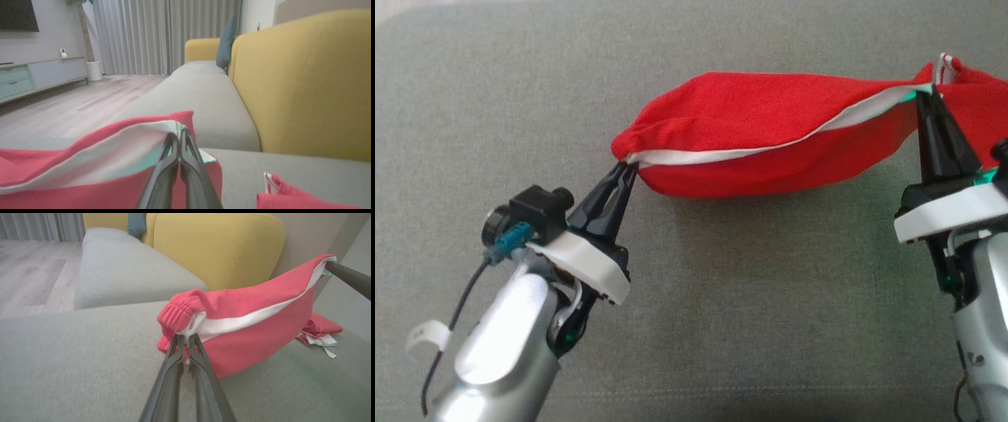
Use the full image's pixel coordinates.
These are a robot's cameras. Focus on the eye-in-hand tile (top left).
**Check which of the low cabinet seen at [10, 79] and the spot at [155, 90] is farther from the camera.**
low cabinet seen at [10, 79]

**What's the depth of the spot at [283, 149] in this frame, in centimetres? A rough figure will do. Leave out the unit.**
49

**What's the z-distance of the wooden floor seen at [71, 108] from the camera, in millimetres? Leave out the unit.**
1834

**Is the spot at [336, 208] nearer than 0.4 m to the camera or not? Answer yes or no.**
yes

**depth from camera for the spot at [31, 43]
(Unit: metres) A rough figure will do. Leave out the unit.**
2.28

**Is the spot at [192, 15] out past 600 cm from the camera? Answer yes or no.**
no

